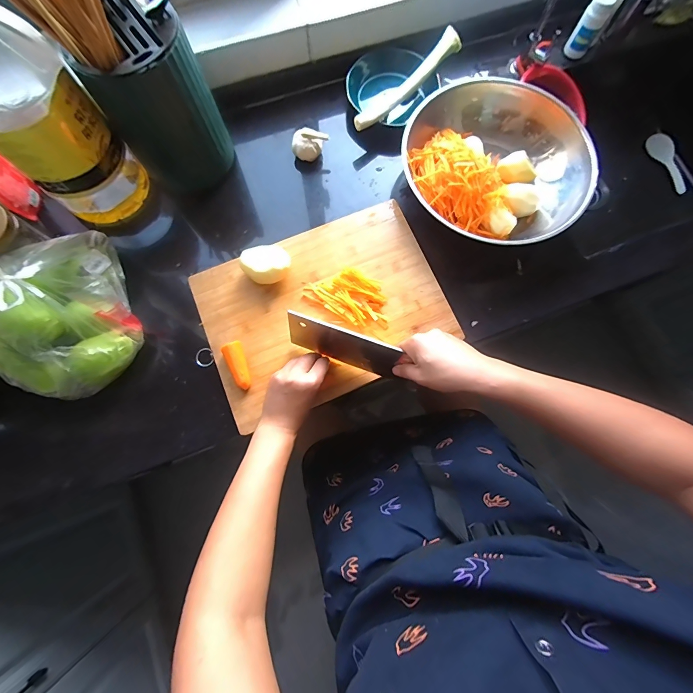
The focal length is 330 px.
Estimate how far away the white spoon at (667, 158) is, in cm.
84.5
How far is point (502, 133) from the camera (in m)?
0.53
